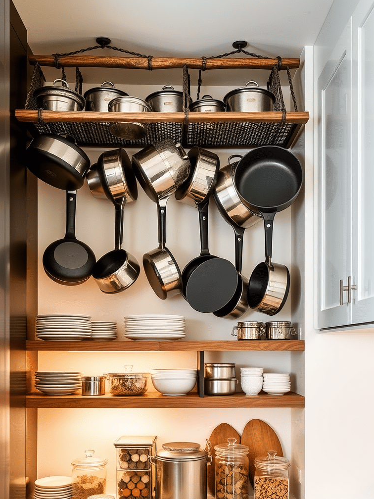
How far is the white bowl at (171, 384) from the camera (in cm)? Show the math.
Opposite edges: (152, 382), (196, 383)
Real size ≈ 17.8 cm
Size in pixels = √((196 − 152)² + (383 − 382)²) = 44 px
Focal length ≈ 550 px
Distance from the camera = focal length × real size / size in pixels = 550 × 17.8 / 44 = 222.5 cm
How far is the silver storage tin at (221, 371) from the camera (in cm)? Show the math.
Opposite edges: (204, 371), (235, 370)
Real size ≈ 12.5 cm
Size in pixels = √((235 − 204)² + (371 − 370)²) = 31 px
Distance from the camera = focal length × real size / size in pixels = 550 × 12.5 / 31 = 221.8 cm
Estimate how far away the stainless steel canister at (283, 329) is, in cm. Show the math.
Opposite edges: (265, 330), (295, 330)
Real size ≈ 12.2 cm
Size in pixels = 295 − 265 = 30 px
Distance from the camera = focal length × real size / size in pixels = 550 × 12.2 / 30 = 223.7 cm
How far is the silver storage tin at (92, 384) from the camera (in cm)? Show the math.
Opposite edges: (81, 385), (105, 385)
Real size ≈ 9.4 cm
Size in pixels = 105 − 81 = 24 px
Distance from the camera = focal length × real size / size in pixels = 550 × 9.4 / 24 = 215.4 cm
